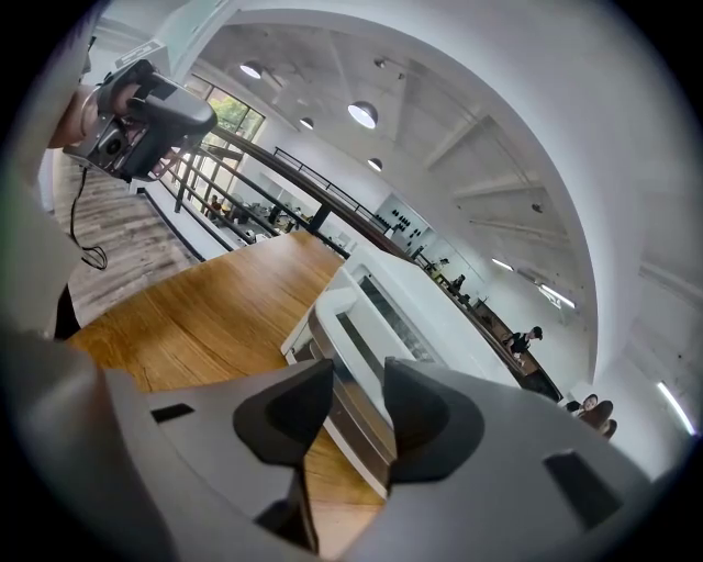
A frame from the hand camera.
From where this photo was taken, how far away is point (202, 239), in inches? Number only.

42.7

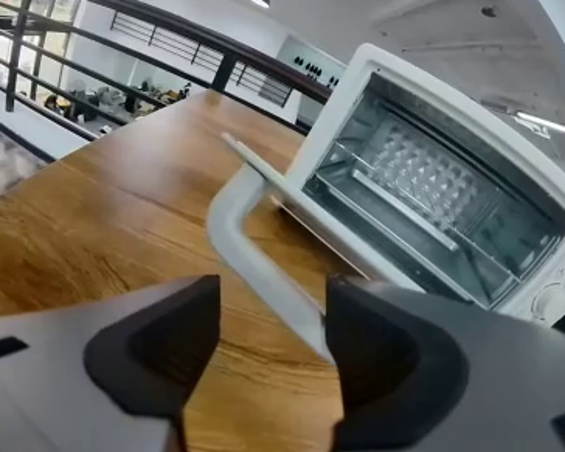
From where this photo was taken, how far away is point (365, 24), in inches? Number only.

161.3

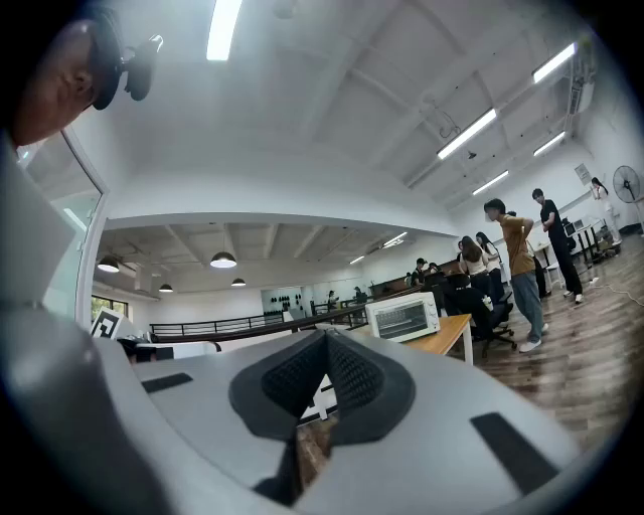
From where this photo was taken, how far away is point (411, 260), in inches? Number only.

216.5

